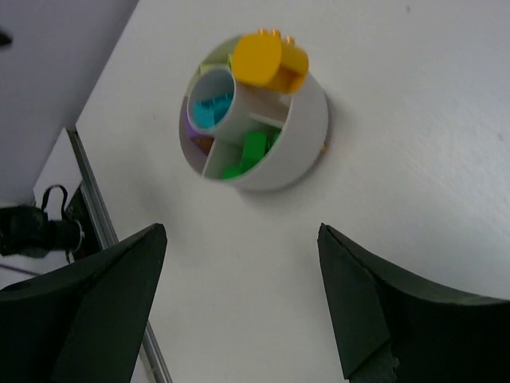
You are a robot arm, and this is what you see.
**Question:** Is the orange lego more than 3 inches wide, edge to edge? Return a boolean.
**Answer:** False

